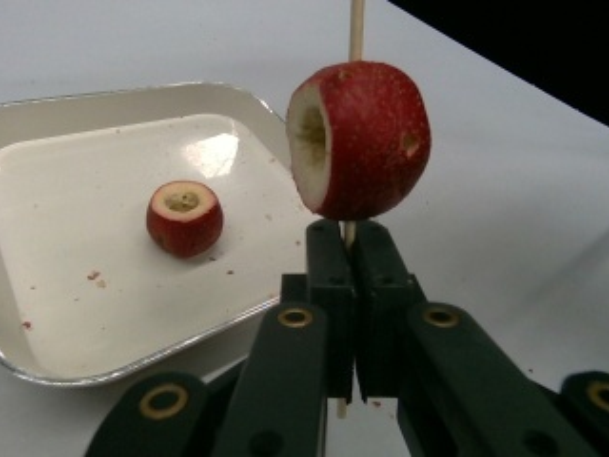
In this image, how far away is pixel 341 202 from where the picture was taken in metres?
0.076

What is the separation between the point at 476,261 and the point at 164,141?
0.175m

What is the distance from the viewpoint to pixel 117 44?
0.289 m

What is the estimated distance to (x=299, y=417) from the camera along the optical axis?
4.8 cm

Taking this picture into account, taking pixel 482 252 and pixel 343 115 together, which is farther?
pixel 482 252

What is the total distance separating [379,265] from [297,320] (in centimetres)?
2.1

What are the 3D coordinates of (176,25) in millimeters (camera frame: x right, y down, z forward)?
(-104, -165, 334)

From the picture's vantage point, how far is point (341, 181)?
7.1 centimetres

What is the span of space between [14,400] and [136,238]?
70mm

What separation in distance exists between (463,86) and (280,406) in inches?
15.40

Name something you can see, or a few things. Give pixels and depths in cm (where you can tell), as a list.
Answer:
- white tray (12,122): 19.0 cm
- wooden skewer (356,29)

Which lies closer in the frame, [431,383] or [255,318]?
[431,383]

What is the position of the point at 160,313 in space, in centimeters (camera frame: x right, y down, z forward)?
(-5.2, 3.1, 15.0)

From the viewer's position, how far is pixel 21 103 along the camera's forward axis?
0.191 meters

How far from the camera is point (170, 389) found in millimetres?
56

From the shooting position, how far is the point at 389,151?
0.216 feet

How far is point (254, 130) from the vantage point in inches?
9.55

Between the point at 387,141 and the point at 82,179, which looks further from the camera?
the point at 82,179
